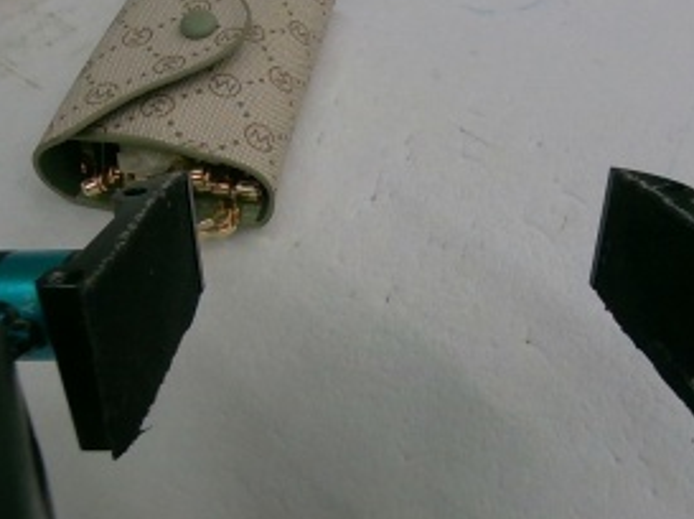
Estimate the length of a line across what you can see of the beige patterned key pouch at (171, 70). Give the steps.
Physical size ≈ 5.7 cm
Endpoints: (96, 48), (299, 108)
Apparent size = √((299 − 96)² + (108 − 48)²) = 212 px
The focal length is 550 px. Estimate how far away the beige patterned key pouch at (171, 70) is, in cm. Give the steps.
Distance = focal length × physical size / apparent size = 550 × 5.7 / 212 = 14.8 cm
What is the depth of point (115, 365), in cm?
7.6
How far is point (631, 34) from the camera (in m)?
0.23
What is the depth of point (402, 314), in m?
0.14
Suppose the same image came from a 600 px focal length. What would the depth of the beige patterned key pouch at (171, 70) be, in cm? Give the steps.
Distance = focal length × physical size / apparent size = 600 × 5.7 / 212 = 16.1 cm
